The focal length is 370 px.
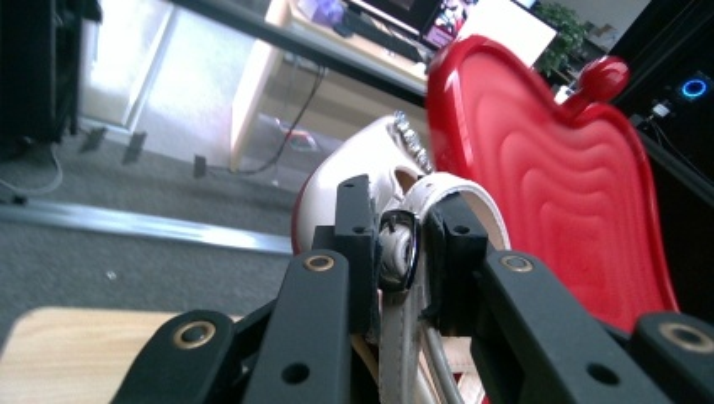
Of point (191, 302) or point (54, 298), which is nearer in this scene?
point (54, 298)

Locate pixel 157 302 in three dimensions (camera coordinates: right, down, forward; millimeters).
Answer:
(-606, 303, 1102)

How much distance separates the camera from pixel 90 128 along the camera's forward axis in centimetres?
141.7

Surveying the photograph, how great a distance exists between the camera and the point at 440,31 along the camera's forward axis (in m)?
1.69

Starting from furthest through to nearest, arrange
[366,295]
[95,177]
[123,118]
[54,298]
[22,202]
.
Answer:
[123,118], [95,177], [22,202], [54,298], [366,295]

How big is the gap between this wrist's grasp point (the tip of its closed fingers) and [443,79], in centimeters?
13.9

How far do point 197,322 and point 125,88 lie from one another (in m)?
2.00

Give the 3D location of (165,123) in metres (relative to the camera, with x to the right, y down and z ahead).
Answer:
(-0.870, -0.357, 1.654)

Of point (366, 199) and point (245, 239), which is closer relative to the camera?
point (366, 199)

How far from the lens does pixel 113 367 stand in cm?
39.1

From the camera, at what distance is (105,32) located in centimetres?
188.4

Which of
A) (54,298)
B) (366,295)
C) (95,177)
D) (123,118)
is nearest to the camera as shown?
(366,295)

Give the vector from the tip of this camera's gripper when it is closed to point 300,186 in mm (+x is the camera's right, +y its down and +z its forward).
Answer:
(-293, -89, 1720)

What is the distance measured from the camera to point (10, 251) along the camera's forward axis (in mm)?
1002

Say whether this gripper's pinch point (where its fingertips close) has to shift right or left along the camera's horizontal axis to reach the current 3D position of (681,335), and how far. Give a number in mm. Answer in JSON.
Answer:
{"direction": "right", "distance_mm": 42}

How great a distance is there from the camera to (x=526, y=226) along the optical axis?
0.24 m

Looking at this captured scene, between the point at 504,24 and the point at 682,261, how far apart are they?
1201 millimetres

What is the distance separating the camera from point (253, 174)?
5.632 feet

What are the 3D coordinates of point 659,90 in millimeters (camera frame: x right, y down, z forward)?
(961, -357, 1153)

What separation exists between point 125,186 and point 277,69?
69.7 cm

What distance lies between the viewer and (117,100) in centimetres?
159.8

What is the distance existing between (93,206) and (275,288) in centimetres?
66.7

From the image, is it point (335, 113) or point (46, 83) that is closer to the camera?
point (46, 83)

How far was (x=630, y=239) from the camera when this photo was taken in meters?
0.32

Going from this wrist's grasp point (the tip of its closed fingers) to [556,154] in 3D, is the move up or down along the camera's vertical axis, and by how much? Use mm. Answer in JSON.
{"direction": "up", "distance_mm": 45}

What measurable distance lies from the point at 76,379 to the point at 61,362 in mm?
24

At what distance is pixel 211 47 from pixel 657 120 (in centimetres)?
235.5
